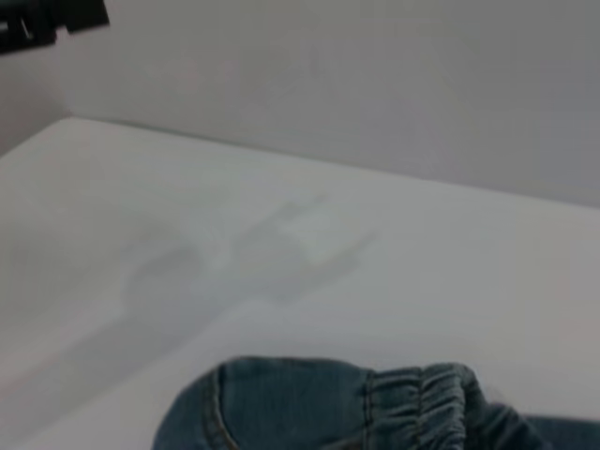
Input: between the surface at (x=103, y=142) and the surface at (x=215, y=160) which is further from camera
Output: surface at (x=103, y=142)
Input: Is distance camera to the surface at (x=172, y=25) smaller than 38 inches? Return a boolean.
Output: true
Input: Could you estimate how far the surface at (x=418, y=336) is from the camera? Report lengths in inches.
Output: 12.9
